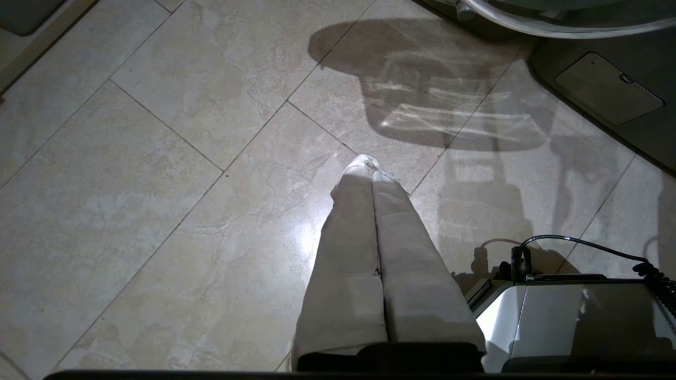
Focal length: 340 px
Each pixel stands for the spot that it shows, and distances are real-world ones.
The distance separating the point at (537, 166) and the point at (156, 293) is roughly 0.844 meters.
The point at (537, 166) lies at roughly 0.745 meters from the camera.
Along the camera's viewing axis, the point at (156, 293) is 0.691 meters out.
